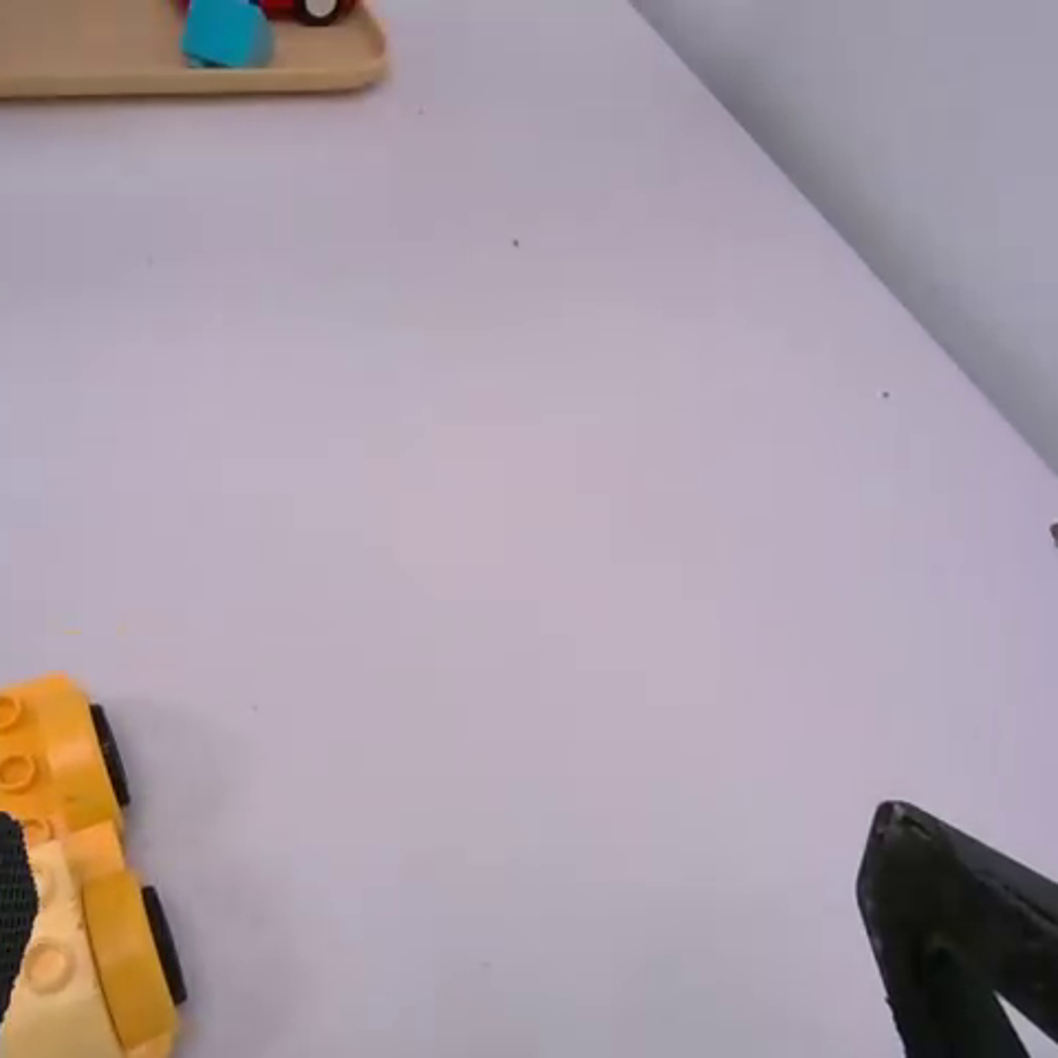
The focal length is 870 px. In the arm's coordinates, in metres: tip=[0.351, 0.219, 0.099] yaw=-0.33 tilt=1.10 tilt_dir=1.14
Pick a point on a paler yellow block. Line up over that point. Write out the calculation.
Paler yellow block: at (54, 970)
Where the gripper would land: (339, 1025)
Error right in the image ≈ -0.059 m
Error up in the image ≈ 0.004 m
Image right, in the arm's axes = (cos(yaw), sin(yaw)) = (cos(-0.33), sin(-0.33)) = (0.946, -0.324)
Image up, in the arm's axes = (-sin(yaw), cos(yaw)) = (0.324, 0.946)
Move = error right * image right + error up * image up = -0.059 * (0.946, -0.324) + 0.004 * (0.324, 0.946) = (-0.055, 0.023) m
Target = tip + move = (0.351, 0.219) + (-0.055, 0.023) = (0.296, 0.242) m
Length of the move = sqrt((-0.055)^2 + 0.023^2) = 0.060 m
Lined up before moving (within 0.02 m)? 0.060 >= 0.02, so no
